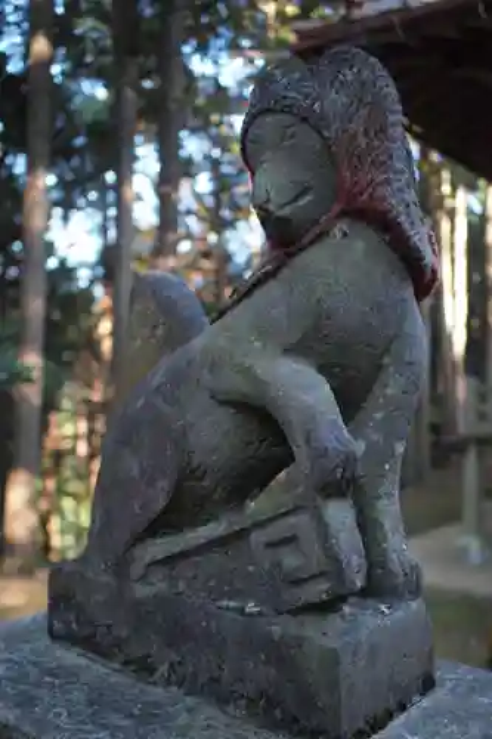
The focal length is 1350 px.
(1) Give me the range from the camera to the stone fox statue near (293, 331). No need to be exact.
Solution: 1.4m.
